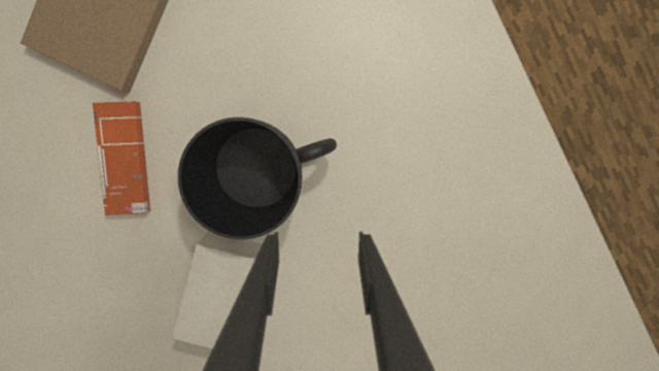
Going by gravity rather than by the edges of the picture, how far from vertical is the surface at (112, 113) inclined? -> 90 degrees
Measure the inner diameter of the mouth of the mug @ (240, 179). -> 8 centimeters
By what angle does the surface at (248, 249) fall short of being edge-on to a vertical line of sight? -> 0 degrees
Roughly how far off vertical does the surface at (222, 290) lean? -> 90 degrees
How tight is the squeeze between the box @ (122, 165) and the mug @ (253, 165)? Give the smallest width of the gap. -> 6 centimeters
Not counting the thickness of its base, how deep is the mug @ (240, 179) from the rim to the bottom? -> 8 centimeters
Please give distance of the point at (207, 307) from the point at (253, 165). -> 12 centimeters
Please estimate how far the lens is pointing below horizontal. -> 82 degrees
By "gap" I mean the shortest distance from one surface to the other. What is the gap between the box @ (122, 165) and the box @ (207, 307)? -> 5 centimeters
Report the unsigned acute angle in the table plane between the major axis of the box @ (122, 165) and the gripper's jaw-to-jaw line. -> 88 degrees
